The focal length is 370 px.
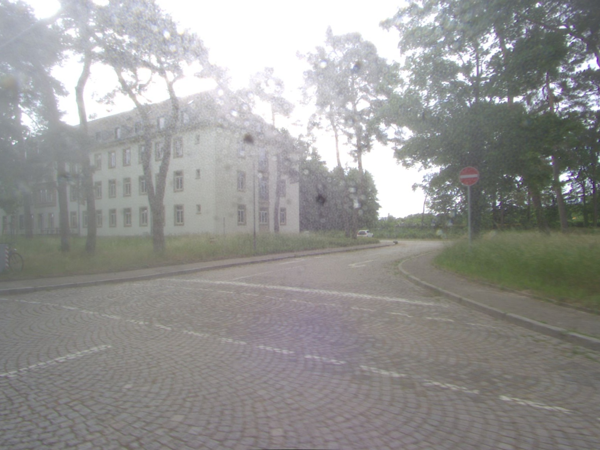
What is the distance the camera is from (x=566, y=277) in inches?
300

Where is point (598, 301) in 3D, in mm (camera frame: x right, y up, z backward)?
(5213, -1294, -6558)

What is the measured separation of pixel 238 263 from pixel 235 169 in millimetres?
24475

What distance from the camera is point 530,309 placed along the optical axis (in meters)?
6.90

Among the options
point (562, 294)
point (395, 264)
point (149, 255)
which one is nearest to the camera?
point (562, 294)

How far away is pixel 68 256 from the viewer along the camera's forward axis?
1543cm

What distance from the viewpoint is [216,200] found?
36.9 metres

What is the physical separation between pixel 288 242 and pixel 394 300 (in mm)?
16936

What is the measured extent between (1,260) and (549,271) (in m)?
15.3

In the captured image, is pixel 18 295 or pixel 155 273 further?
pixel 155 273

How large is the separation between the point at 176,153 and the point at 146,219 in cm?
858

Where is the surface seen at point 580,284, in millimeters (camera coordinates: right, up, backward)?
(5482, -1122, -7326)

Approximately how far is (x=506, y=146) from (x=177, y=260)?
14843mm

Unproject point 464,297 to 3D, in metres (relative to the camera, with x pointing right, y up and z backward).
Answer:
(3.59, -1.53, -8.09)

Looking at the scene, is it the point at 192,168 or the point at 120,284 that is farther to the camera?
the point at 192,168

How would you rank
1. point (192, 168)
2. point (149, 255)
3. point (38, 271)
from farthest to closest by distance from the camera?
point (192, 168)
point (149, 255)
point (38, 271)

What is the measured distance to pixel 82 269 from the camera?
12638mm

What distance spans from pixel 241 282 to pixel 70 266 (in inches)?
270

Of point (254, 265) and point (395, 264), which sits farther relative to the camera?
point (395, 264)

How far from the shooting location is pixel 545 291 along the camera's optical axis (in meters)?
7.63

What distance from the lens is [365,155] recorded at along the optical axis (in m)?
43.5

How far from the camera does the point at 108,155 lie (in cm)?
4583

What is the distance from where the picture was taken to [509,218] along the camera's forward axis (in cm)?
7829
